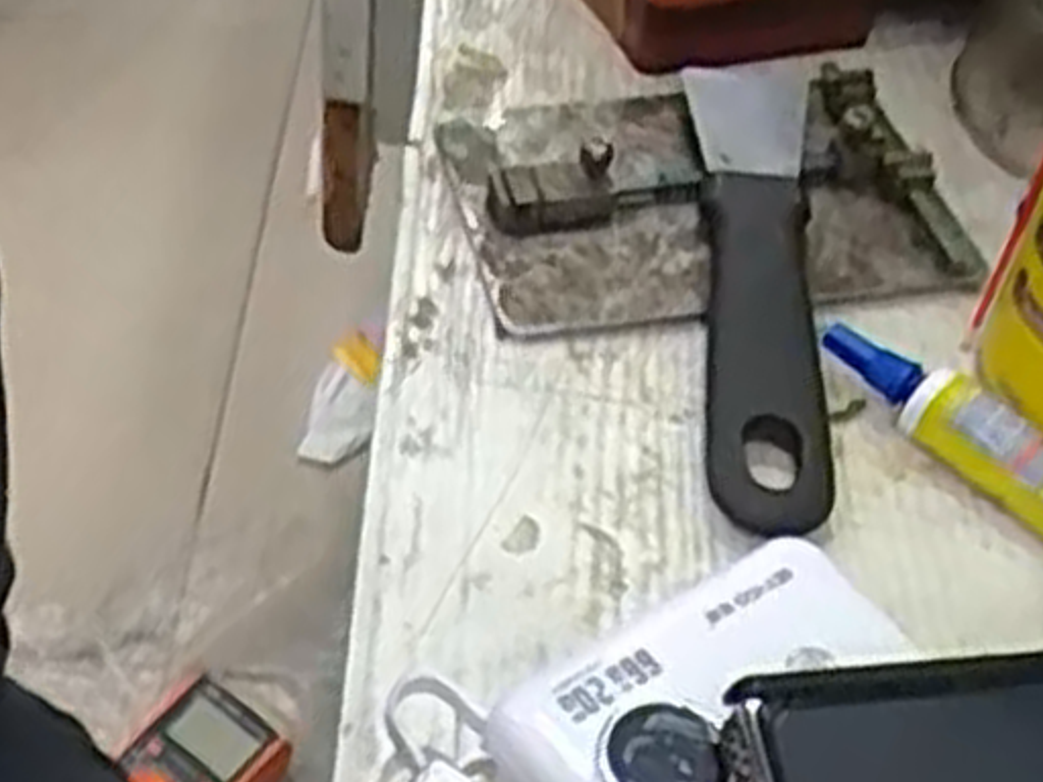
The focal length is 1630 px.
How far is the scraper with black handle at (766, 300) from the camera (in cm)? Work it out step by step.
Opposite edges: (745, 64), (773, 536)
Physical size ≈ 11.9 cm
Size in pixels = sqrt((773 - 745)^2 + (536 - 64)^2) = 473 px
Distance = focal length * physical size / size in pixels = 1630 * 11.9 / 473 = 41.0 cm
